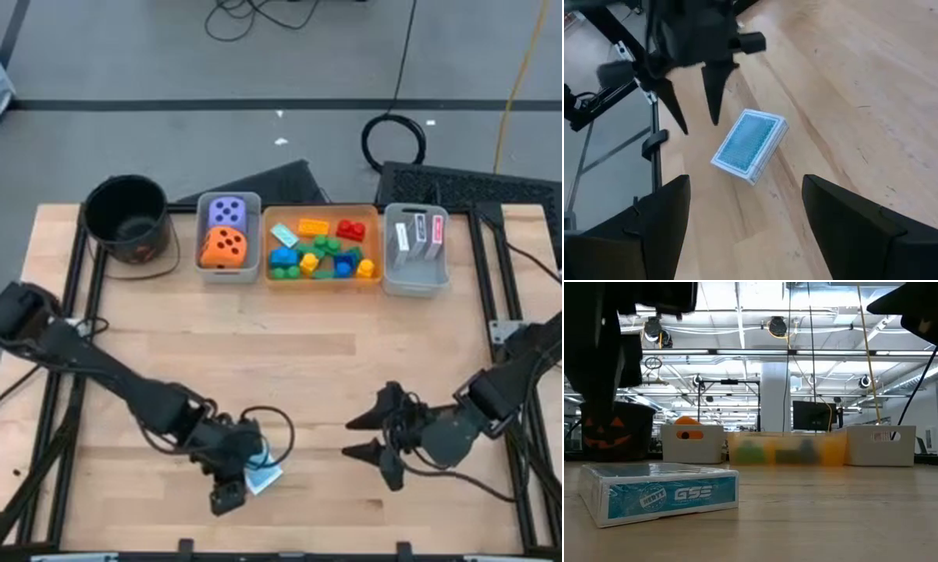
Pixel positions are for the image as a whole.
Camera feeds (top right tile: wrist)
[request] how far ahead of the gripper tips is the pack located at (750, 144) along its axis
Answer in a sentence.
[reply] The gripper's remaining advance to be level with the pack located at (750, 144) is 0.194 meters.
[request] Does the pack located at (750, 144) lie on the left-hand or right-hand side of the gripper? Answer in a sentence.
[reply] The pack located at (750, 144) is positioned to the gripper's right.
